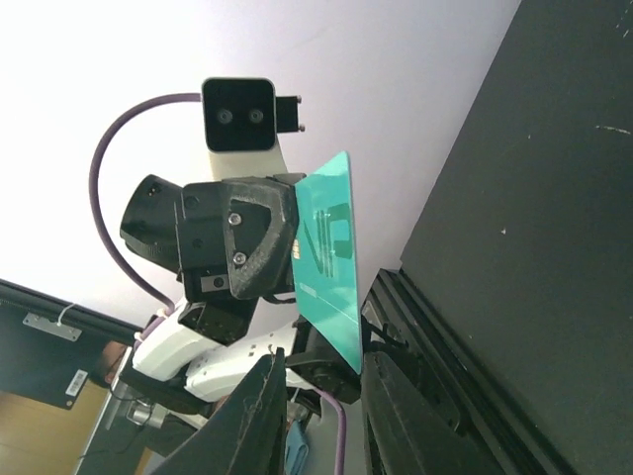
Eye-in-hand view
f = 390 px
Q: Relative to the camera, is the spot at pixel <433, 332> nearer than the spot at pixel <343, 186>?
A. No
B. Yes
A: A
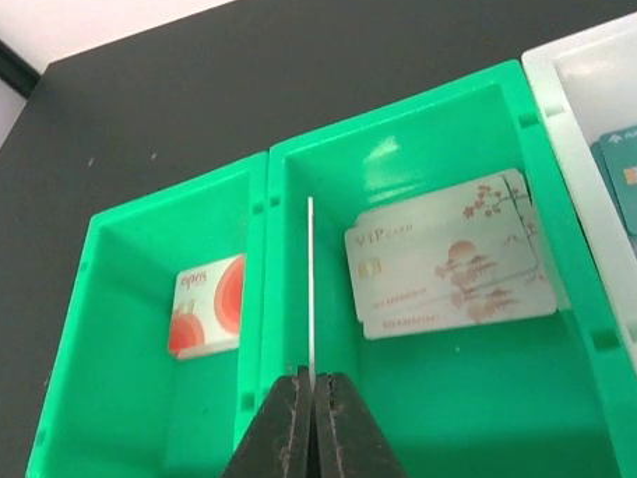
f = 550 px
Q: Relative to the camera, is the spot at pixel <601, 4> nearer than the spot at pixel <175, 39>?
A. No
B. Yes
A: B
